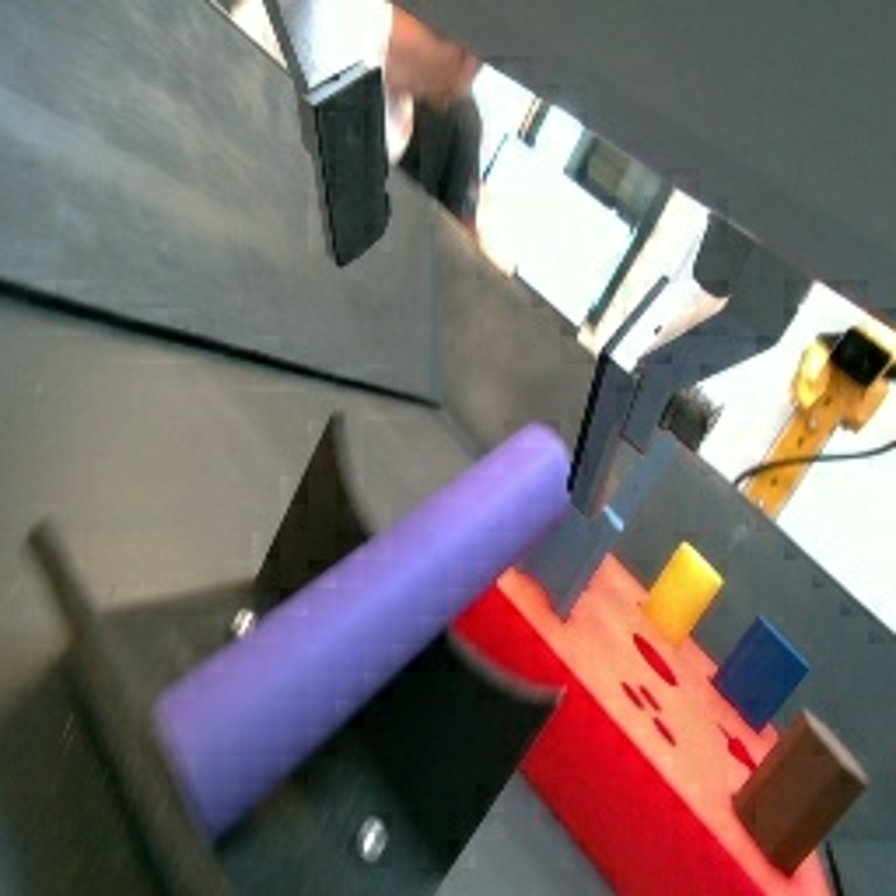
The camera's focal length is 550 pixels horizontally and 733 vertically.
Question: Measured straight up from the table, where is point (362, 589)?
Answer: approximately 0.066m

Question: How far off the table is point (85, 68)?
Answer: approximately 0.083m

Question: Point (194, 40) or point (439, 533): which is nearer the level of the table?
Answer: point (439, 533)

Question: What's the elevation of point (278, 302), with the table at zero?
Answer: approximately 0.031m

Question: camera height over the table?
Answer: approximately 0.148m

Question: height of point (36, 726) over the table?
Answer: approximately 0.000m

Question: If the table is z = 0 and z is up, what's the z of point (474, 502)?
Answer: approximately 0.093m

